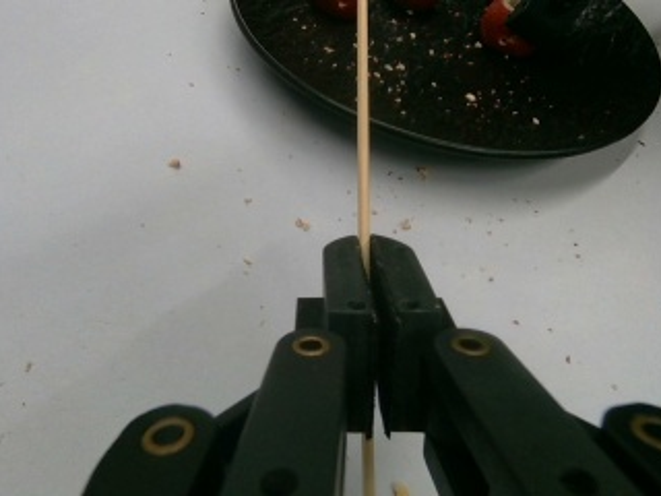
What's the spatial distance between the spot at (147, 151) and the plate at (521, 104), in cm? approx 16.0 cm
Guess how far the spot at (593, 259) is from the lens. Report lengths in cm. Around 17.1 cm.
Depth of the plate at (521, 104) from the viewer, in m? Roughly 0.200 m.
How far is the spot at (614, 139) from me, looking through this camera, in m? 0.177 m, roughly.
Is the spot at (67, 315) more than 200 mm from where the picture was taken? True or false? false
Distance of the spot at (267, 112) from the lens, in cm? The camera is 19.1 cm from the spot at (267, 112).
